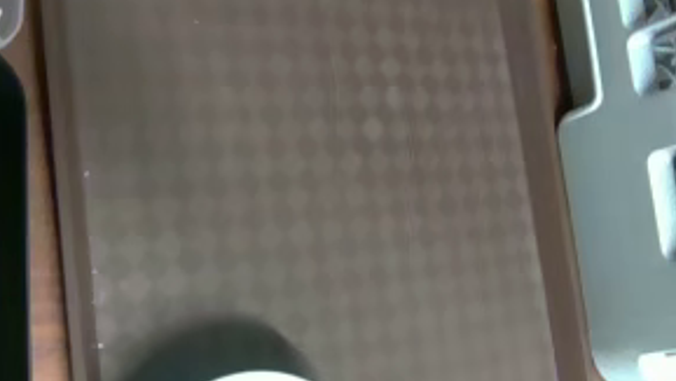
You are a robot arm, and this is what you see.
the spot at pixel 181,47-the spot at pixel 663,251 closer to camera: spot at pixel 181,47
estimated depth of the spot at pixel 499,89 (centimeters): 47.5
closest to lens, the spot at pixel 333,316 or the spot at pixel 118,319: spot at pixel 118,319
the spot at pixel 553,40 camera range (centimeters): 50.5
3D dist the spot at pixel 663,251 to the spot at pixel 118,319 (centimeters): 30.2
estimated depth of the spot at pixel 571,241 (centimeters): 48.3
